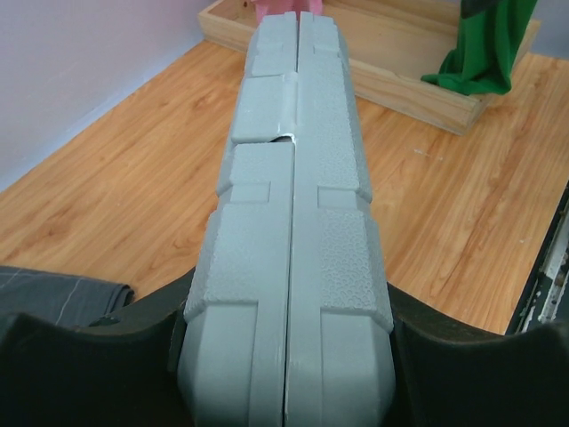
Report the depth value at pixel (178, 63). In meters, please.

About 0.702 m

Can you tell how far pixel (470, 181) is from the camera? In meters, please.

About 0.446 m

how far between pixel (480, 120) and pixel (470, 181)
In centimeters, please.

About 11.9 cm

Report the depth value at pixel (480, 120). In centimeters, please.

About 50.3 cm

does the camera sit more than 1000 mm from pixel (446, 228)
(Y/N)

N

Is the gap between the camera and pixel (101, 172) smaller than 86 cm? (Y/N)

Y

